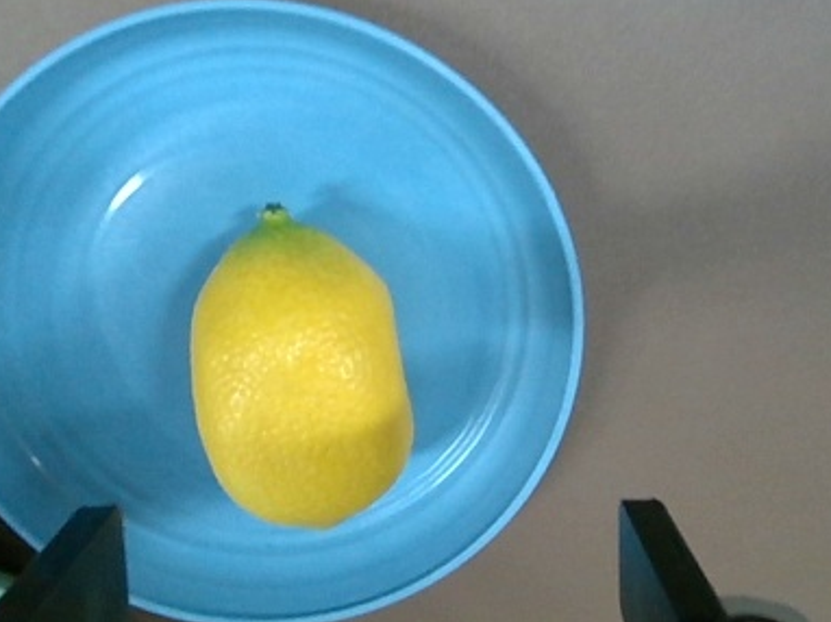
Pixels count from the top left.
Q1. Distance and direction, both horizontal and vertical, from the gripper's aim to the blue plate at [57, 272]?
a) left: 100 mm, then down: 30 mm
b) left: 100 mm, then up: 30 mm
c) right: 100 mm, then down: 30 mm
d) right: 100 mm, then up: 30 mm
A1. b)

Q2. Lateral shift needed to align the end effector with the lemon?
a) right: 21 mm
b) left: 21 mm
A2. b)

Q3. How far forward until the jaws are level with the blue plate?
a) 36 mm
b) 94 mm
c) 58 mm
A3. b)

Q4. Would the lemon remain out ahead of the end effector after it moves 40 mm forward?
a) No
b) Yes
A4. b)

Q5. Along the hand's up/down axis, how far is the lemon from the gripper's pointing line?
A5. Up: 12 mm

